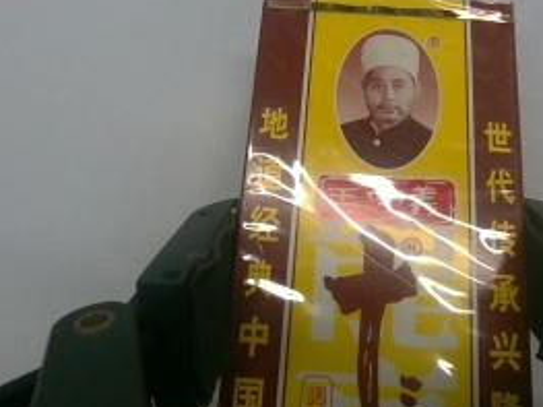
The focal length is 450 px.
Prompt: How far away from the viewer does pixel 32,27 sit?
1: 4.7 centimetres 2: 15.7 centimetres 3: 8.6 centimetres 4: 2.6 centimetres
Response: 2

Prompt: Who's farther from the camera here, pixel 304,15 or pixel 221,184?
1: pixel 304,15 2: pixel 221,184
Response: 2

Prompt: Depth-wise, which is further back, pixel 147,104 or pixel 436,176?
1: pixel 436,176 2: pixel 147,104
Response: 2

Prompt: How far does the camera sit from pixel 52,370?
1: 2.2 centimetres 2: 3.6 centimetres 3: 6.0 centimetres 4: 1.3 centimetres
Response: 3

Prompt: Camera-to-pixel 178,255 range?
1: 4.0 centimetres 2: 15.2 centimetres 3: 7.8 centimetres 4: 29.4 centimetres
Response: 3

